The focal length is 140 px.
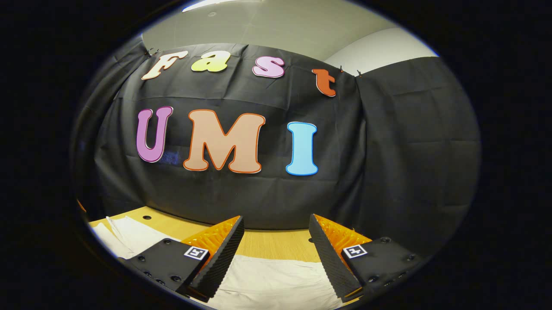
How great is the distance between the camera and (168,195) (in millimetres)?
502

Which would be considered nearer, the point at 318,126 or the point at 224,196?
the point at 224,196

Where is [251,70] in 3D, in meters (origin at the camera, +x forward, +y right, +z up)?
(0.619, -0.143, 0.558)

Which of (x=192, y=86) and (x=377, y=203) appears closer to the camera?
(x=192, y=86)

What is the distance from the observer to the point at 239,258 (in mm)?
343

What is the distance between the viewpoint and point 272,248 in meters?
0.440

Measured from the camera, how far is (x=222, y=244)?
84 mm

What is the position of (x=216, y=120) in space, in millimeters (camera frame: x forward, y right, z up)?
(551, -268, 190)

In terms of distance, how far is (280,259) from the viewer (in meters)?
0.364

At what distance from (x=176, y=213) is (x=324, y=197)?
789mm

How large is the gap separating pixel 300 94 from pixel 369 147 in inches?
24.22

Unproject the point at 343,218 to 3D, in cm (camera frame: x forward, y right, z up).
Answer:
(72.5, 42.6, -42.9)

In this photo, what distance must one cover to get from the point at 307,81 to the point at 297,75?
0.074 m

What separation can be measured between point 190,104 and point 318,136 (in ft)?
2.206

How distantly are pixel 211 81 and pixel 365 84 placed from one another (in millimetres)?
1122

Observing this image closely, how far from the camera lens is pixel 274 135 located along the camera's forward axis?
62.0cm

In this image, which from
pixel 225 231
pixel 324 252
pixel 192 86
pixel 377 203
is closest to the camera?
pixel 324 252

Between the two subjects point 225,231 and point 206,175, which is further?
point 206,175

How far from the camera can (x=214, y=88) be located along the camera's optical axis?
55.8cm

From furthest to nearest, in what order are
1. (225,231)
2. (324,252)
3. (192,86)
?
(192,86) > (225,231) > (324,252)

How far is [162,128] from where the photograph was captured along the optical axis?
1.522 ft

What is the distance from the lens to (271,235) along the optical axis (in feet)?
1.803

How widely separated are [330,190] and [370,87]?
950 mm
